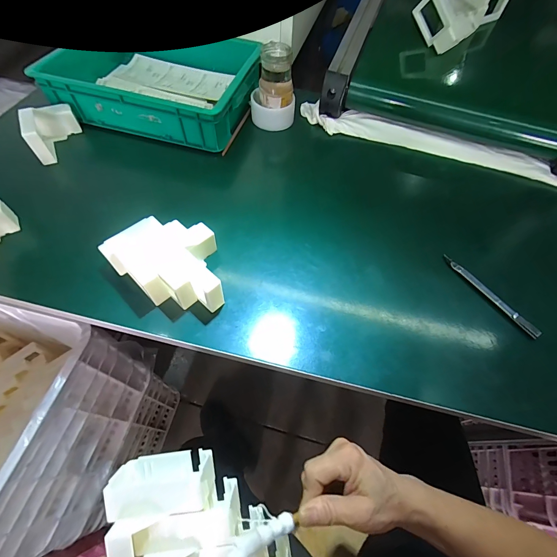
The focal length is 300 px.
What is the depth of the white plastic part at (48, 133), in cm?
50.7
